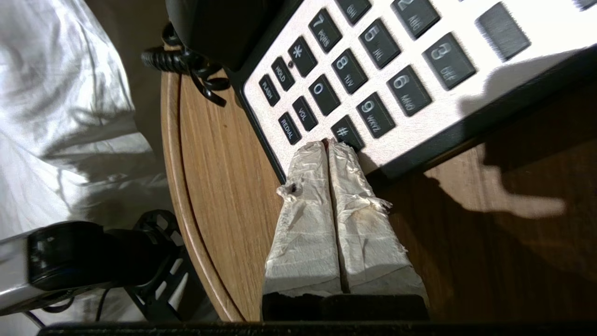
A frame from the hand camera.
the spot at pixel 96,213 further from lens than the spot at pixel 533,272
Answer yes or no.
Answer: yes
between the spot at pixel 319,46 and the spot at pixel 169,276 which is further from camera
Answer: the spot at pixel 169,276
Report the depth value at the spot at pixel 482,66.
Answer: about 8.5 cm
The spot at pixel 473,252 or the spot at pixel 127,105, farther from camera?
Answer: the spot at pixel 127,105
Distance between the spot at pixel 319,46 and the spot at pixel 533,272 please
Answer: about 12.9 cm
